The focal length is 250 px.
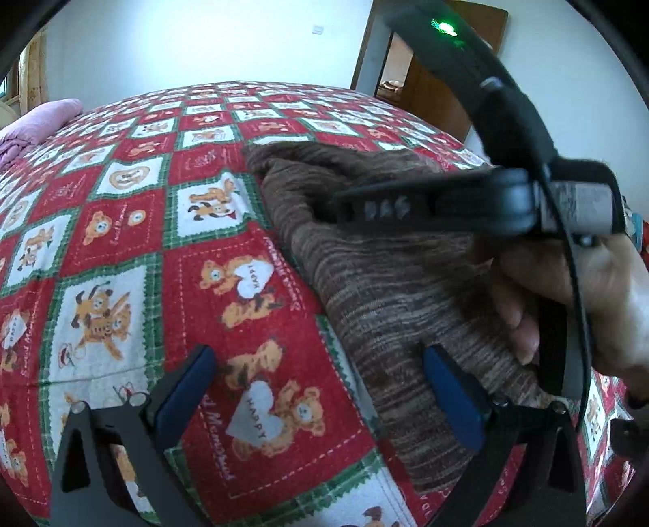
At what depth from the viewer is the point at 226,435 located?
0.09 m

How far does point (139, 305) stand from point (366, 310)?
0.415 feet

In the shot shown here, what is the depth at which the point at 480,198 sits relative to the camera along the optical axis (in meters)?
0.06

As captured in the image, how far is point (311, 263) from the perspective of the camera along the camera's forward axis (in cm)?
13.5

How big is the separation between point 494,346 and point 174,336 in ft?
0.57

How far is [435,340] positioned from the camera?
11.0cm

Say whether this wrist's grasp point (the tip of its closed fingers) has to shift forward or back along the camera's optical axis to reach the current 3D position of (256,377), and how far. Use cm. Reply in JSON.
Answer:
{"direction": "back", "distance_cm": 2.4}

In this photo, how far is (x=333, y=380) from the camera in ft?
0.36

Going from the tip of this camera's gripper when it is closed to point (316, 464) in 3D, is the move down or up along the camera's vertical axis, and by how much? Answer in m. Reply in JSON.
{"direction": "down", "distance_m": 0.045}

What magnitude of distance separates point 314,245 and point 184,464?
0.422ft

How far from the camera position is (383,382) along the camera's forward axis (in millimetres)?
97

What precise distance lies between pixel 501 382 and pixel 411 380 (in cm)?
6.1

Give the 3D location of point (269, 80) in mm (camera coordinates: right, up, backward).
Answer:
(-358, 1489, -1436)

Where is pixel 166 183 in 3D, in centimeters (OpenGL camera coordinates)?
(-14.8, 9.1, -20.1)

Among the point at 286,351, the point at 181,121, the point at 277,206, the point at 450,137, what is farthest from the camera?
the point at 450,137

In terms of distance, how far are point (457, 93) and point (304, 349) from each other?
131mm

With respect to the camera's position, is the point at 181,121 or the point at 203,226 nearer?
the point at 203,226

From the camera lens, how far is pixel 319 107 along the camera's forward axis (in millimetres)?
481

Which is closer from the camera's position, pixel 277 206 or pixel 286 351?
pixel 286 351

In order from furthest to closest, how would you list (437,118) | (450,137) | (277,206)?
1. (437,118)
2. (450,137)
3. (277,206)

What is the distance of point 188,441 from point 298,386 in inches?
2.29

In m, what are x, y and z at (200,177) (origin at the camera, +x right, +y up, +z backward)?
(-0.116, 0.099, -0.214)

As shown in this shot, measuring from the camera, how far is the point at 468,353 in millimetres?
108

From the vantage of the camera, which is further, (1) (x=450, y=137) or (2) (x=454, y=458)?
(1) (x=450, y=137)

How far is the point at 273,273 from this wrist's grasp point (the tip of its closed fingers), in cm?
4.9

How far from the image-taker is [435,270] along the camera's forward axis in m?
0.14

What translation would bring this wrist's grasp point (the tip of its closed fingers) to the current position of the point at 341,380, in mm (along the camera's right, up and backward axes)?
(12, -14, 21)
